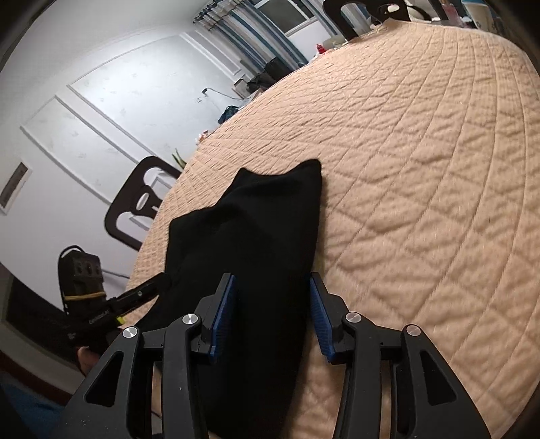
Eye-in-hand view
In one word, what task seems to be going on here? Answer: Folding
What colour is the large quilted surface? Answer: Beige
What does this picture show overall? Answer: Two black grippers are at a dark piece of cloth lying on a beige quilted cover in a room with white walls and dark chairs.
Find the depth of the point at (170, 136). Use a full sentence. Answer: The point at (170, 136) lies at roughly 181.0 cm from the camera.
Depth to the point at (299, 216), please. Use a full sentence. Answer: The camera sees the point at (299, 216) at a depth of 14.2 cm.
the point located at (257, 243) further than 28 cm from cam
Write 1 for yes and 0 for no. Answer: 0
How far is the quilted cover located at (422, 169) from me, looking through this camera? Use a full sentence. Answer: The quilted cover located at (422, 169) sits 10.6 cm from the camera.
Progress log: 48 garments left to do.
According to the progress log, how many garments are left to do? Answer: 48 garments
